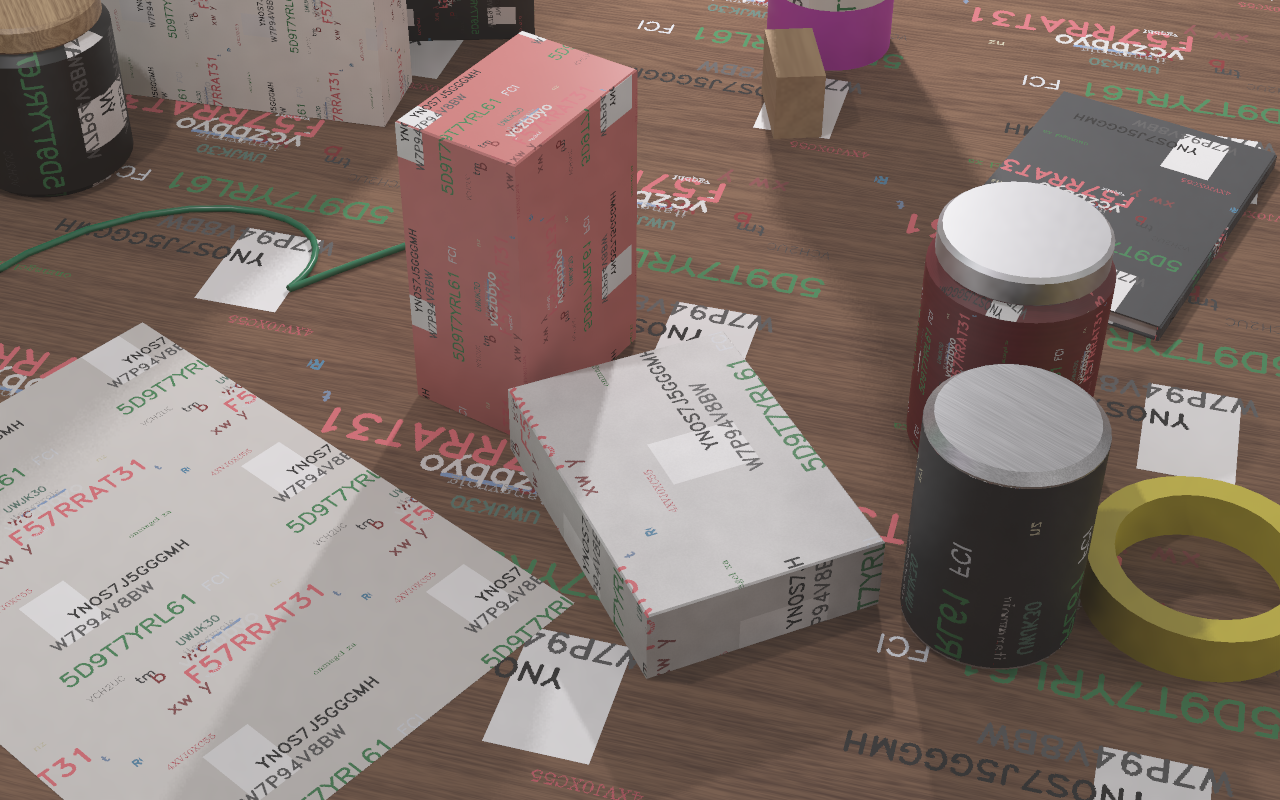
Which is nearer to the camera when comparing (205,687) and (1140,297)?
(205,687)

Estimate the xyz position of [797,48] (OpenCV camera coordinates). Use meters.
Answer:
(0.090, -0.201, 1.146)

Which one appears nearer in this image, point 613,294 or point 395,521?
point 395,521

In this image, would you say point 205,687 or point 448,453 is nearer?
point 205,687

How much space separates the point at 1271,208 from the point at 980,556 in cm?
40.6

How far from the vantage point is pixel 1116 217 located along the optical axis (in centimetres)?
107.3

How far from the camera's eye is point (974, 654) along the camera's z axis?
2.709 feet

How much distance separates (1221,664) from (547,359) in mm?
327

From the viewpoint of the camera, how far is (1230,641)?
815 mm

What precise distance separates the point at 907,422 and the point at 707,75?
0.342m

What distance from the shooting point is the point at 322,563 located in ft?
2.889

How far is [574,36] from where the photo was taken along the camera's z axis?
1236mm

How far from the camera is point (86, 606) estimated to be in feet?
2.820

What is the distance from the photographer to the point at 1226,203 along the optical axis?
3.555 feet

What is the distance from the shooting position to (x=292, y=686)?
0.825 m

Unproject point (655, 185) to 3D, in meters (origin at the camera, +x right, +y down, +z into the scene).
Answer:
(0.009, -0.119, 1.110)

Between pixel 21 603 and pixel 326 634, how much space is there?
5.28 inches
